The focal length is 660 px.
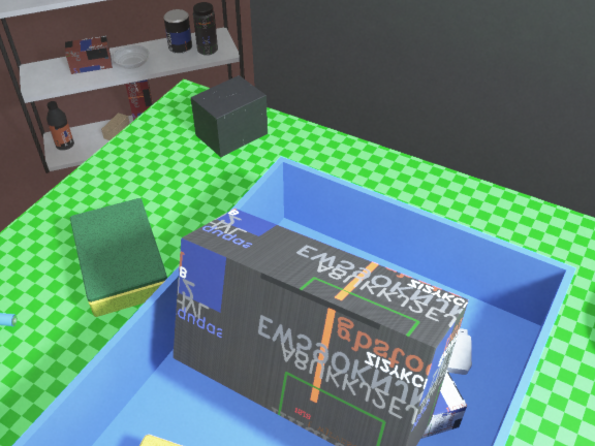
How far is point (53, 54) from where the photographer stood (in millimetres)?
2507

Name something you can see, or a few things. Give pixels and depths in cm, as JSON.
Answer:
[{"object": "box", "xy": [315, 333], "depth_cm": 40.5}, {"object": "block", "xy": [229, 116], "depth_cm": 68.5}, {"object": "sponge", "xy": [117, 256], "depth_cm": 57.7}]

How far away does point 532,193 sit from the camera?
34.86 inches

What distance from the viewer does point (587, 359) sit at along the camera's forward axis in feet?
1.770

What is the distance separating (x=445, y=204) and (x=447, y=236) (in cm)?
12.0

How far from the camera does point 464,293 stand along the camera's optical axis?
58.1cm

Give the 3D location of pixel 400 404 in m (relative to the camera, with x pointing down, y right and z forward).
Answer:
(0.106, 0.060, 0.390)

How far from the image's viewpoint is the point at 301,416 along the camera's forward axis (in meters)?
0.434

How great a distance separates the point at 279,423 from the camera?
0.495 metres

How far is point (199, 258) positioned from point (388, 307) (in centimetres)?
12.7

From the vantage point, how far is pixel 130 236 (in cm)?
59.4

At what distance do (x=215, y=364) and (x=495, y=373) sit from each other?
224 millimetres

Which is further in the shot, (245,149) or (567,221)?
(245,149)

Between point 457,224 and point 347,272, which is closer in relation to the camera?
point 347,272

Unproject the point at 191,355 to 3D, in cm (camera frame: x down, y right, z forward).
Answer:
(9.5, -7.6, 46.8)

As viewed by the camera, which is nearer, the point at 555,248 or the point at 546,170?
the point at 555,248

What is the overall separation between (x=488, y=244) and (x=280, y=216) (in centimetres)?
19.9

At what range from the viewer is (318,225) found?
0.626 meters
